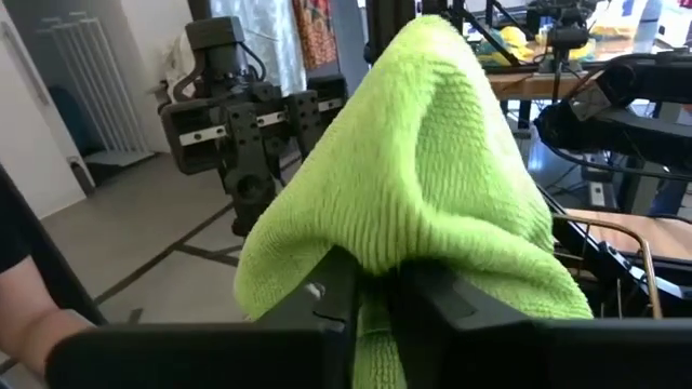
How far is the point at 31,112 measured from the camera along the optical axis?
9.126ft

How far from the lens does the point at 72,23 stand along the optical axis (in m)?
3.290

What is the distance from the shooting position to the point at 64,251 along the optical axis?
2.349m

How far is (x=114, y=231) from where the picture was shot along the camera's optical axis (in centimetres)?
251.0

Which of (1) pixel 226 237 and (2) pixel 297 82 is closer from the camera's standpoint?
(1) pixel 226 237

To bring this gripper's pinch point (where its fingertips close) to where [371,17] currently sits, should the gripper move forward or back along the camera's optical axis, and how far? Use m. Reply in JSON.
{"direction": "forward", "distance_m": 0.211}

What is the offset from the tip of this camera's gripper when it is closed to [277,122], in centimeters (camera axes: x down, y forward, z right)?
(-8.9, 24.2, -7.7)

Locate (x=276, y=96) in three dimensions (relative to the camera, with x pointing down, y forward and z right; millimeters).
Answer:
(-97, 352, -68)

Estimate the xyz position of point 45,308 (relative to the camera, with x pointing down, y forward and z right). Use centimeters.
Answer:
(17.6, 53.3, -45.7)

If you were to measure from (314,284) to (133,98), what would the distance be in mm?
4158

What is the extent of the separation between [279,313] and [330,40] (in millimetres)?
3643

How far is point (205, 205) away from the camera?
2.693 m

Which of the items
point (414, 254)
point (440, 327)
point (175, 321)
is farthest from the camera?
point (175, 321)

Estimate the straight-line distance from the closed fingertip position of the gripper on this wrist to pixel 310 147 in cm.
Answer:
26.1

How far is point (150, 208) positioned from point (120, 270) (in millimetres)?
854

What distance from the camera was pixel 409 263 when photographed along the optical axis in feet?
0.273

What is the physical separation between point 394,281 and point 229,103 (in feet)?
0.933

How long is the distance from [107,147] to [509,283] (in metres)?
4.618

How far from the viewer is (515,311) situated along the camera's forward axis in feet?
0.206

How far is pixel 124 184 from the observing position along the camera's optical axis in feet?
11.053

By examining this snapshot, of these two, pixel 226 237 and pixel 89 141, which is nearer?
pixel 226 237

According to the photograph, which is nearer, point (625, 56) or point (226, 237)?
point (625, 56)

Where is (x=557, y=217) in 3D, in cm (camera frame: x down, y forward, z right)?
(2.3, 33.2, 20.2)

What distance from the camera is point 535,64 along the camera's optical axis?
1.290m

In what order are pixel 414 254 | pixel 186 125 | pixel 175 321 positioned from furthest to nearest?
pixel 175 321
pixel 186 125
pixel 414 254

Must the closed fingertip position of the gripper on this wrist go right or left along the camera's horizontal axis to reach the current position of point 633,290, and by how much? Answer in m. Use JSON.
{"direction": "right", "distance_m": 0.253}

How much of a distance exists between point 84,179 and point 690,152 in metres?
3.981
